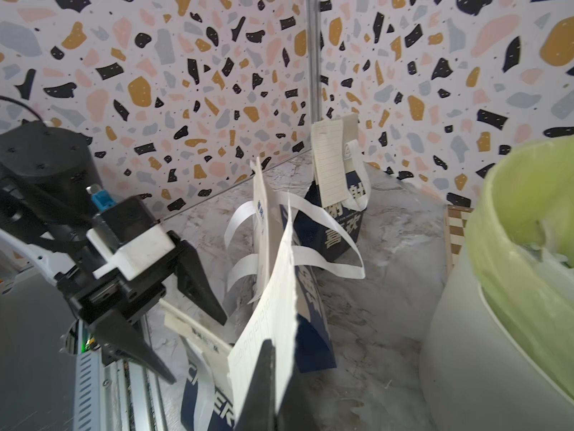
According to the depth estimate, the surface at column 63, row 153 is 199 millimeters from the camera.
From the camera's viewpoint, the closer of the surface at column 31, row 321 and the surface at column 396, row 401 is the surface at column 396, row 401.
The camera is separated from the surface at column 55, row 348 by 452 millimeters.
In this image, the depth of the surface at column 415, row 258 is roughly 525 millimeters.
